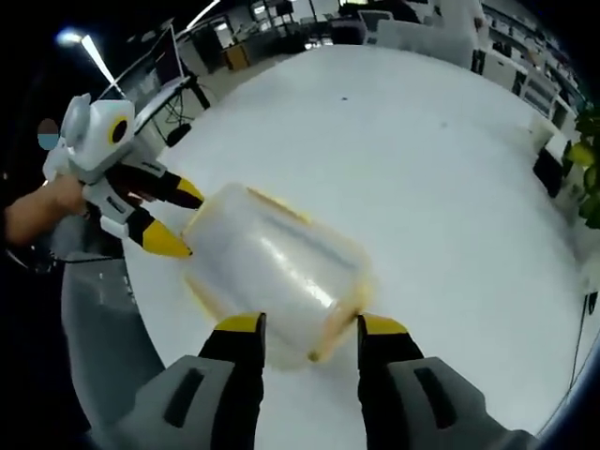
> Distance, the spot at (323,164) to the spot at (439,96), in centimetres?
35.7 centimetres
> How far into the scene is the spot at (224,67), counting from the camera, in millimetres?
3845 millimetres
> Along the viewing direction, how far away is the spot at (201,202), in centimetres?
20.3 centimetres
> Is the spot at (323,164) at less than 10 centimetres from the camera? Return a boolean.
false
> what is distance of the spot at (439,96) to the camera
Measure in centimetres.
31.0 centimetres
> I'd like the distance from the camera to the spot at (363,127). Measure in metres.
0.297 metres
